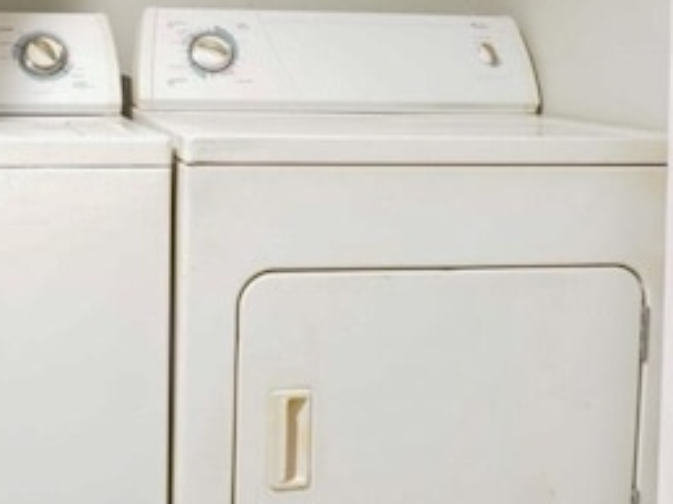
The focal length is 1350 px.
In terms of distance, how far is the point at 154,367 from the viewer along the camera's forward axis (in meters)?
1.67

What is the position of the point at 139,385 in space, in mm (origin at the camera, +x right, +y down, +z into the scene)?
(-246, 167, 1670)

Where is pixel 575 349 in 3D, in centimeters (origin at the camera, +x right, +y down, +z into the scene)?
(31, 13, 181)

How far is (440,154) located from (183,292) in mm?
364

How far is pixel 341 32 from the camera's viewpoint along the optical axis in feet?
7.50

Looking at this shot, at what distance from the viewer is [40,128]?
1815 millimetres

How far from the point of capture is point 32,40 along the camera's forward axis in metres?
2.13

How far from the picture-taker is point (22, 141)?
1599mm

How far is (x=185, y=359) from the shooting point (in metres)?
1.66

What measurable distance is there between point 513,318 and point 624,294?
157 millimetres

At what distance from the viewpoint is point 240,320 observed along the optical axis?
1665 mm

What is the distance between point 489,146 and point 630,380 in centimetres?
38

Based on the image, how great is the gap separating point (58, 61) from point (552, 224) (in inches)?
33.0

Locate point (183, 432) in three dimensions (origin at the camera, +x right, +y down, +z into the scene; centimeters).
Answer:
(-19, 23, 167)

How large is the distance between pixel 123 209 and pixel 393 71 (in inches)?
30.2

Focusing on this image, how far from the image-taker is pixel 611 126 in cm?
204

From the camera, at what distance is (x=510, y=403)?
1.80m

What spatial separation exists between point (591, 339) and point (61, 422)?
2.29 feet
